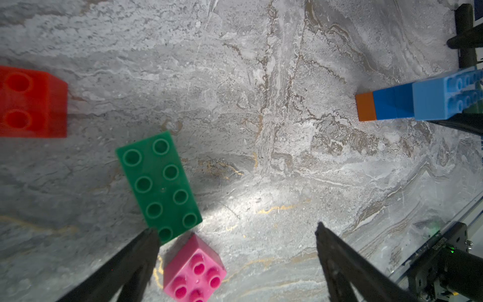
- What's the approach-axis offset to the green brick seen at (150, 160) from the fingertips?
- That'd be 2.5 centimeters.
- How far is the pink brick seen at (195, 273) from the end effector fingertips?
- It's 4.7 centimeters.
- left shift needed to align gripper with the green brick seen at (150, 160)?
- yes
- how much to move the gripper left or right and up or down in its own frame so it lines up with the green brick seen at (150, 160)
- It's 5.3 centimeters to the left and 3.3 centimeters up in the gripper's frame.
